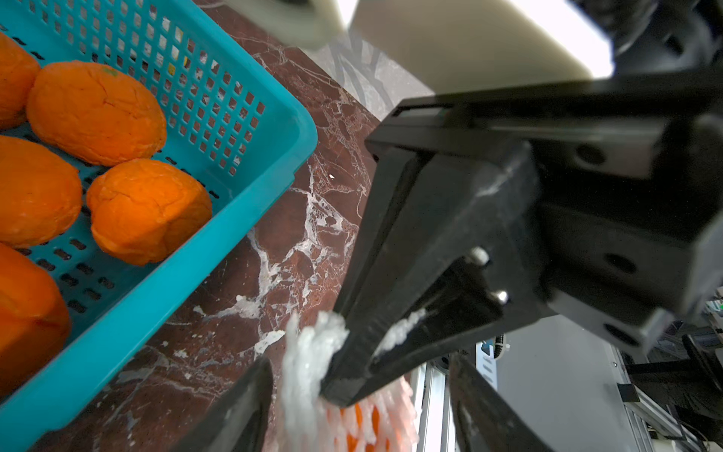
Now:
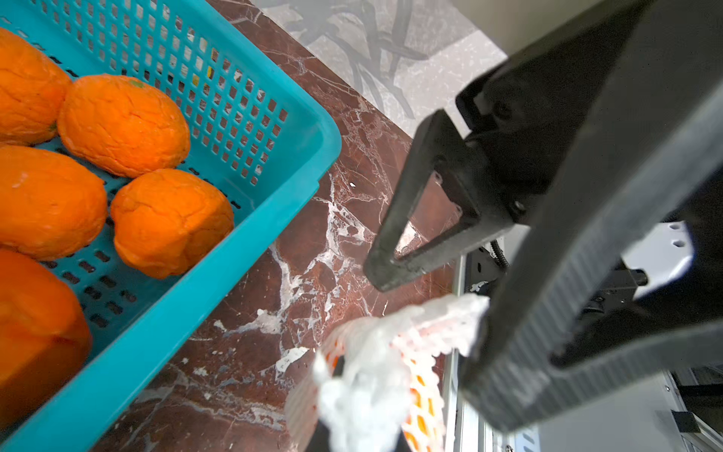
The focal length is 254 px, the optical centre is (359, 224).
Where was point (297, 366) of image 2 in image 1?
[275, 348]
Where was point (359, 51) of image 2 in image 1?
[340, 42]
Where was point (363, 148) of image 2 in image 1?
[343, 141]
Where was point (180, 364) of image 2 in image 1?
[160, 347]
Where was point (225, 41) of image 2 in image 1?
[202, 33]
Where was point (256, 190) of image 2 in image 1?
[235, 180]
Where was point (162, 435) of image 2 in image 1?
[144, 412]
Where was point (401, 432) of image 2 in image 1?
moved
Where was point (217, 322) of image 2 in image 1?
[197, 308]
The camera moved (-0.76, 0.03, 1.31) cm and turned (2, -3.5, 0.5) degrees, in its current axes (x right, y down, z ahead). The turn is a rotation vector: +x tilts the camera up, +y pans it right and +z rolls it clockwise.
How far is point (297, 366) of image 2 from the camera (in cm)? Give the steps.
Same point in image 1: (275, 348)
Lens distortion: small, but non-square pixels can throw off triangulation
Estimated depth: about 20.0 cm
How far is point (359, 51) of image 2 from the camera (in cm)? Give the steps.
Same point in image 1: (340, 42)
Lens distortion: small, but non-square pixels can throw off triangulation
Estimated depth: about 48.4 cm
